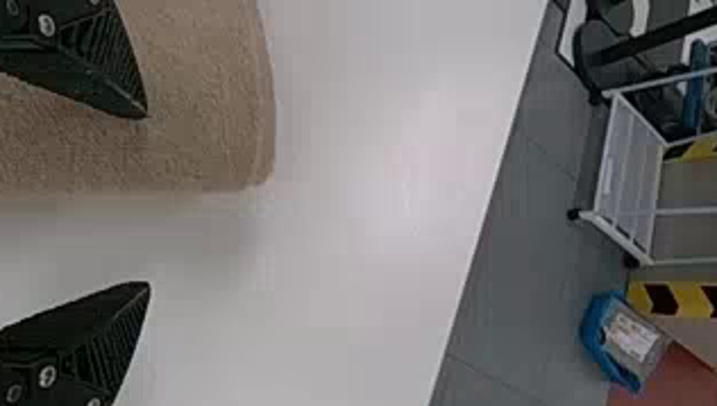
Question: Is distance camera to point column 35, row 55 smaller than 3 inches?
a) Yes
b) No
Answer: b)

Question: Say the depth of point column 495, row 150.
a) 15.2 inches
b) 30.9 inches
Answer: a)

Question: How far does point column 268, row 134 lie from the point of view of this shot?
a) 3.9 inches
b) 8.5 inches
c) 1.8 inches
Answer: b)

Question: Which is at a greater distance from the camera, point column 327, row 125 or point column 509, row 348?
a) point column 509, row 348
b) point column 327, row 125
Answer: a)

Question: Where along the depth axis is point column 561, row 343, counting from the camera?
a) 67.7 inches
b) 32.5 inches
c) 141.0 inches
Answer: a)

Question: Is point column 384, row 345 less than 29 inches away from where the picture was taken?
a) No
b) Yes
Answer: b)

